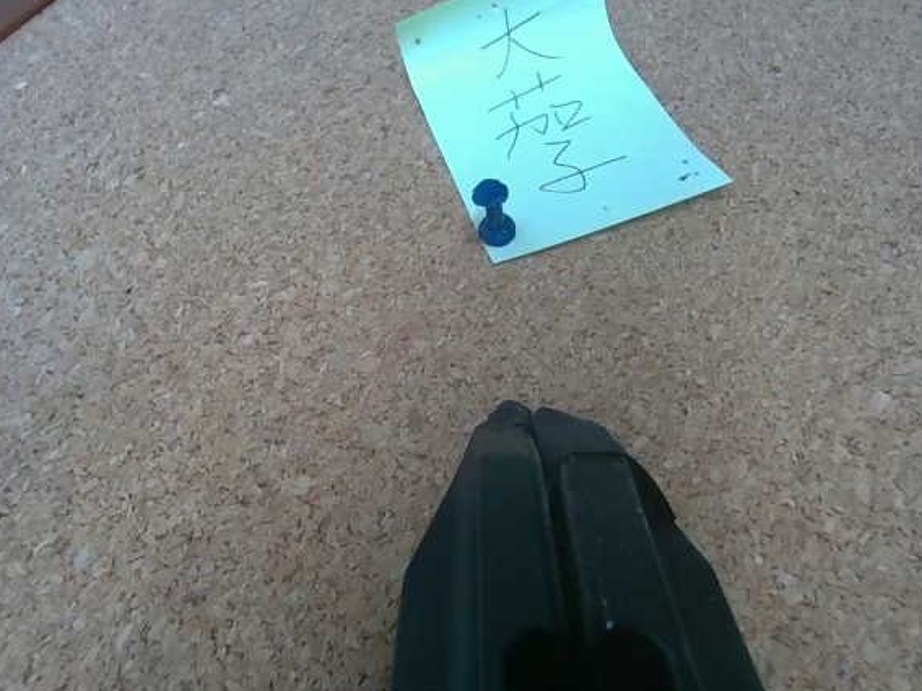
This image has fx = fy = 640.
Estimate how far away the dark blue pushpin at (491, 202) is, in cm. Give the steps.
True span: about 1.4 cm
Edge pixels: (487, 178), (499, 246)
Span in pixels = sqrt((499 - 487)^2 + (246 - 178)^2) = 69 px
Depth = focal length * true span / span in pixels = 640 * 1.4 / 69 = 13.0 cm
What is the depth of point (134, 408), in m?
0.118
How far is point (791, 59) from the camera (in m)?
0.154
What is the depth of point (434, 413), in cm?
11.2
